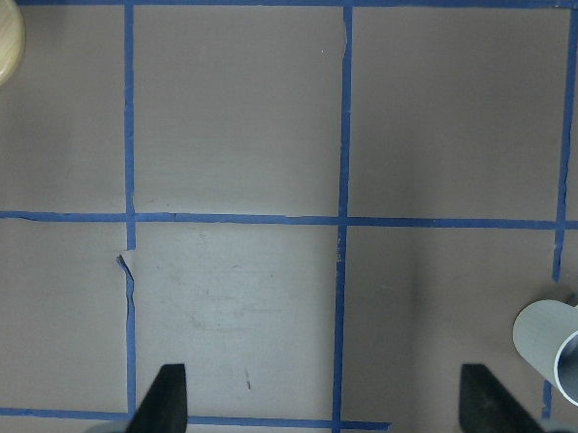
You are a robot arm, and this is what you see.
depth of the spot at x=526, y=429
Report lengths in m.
Approximately 0.110 m.
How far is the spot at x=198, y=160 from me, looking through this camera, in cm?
I'd estimate 50.4 cm.
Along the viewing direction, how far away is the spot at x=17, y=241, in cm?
Roughly 51.6 cm.
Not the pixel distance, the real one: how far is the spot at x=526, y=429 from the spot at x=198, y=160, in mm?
The distance is about 440 mm.
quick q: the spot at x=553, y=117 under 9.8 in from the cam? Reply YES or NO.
NO
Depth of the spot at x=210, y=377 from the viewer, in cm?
Roughly 52.5 cm.
